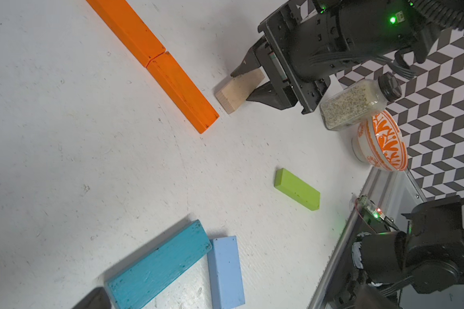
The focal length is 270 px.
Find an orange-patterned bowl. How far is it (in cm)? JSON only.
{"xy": [377, 143], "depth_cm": 43.1}
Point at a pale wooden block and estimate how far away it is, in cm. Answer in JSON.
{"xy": [232, 95], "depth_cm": 33.7}
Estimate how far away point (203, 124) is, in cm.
29.5
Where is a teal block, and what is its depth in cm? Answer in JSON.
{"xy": [141, 282], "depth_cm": 21.0}
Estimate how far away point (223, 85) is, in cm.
34.2
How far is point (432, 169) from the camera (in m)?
0.581
